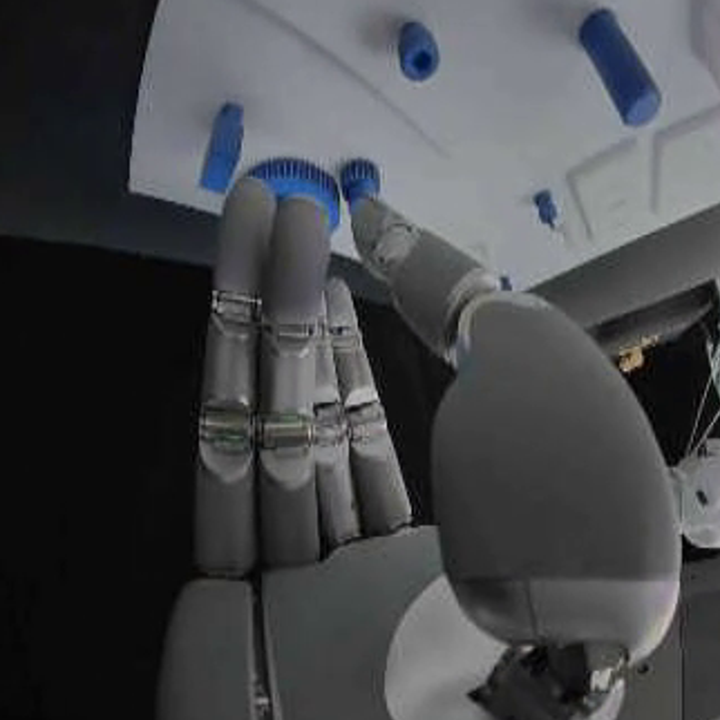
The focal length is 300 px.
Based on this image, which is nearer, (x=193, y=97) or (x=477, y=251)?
(x=193, y=97)

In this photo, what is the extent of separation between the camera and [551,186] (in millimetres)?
168

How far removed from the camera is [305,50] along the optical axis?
0.093 meters

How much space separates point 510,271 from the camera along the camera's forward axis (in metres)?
0.287

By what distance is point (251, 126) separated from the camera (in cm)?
12.0

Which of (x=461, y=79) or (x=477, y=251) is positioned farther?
(x=477, y=251)

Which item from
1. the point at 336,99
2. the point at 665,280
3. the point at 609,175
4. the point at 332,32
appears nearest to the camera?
the point at 332,32

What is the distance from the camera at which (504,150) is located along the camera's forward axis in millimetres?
142

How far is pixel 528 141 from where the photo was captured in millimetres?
134

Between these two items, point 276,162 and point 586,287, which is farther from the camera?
point 586,287

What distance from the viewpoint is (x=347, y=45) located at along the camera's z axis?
0.092 meters

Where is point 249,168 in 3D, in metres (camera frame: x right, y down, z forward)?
(-0.059, -0.077, 0.141)

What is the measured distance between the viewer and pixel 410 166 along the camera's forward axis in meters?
0.152

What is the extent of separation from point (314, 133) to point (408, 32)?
64 mm

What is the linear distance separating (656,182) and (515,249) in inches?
5.36

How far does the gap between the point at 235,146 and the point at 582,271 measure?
0.402 meters

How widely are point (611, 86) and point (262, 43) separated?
12.5 cm

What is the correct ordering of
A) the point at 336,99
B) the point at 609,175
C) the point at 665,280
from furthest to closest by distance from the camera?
the point at 665,280
the point at 609,175
the point at 336,99

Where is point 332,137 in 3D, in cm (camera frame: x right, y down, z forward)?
(-1.6, -8.5, 13.2)

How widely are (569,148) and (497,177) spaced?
0.157 ft

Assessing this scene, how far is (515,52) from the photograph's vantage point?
0.089 meters

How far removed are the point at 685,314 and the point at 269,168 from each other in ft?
5.189

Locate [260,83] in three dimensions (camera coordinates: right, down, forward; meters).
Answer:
(-0.044, -0.089, 0.102)
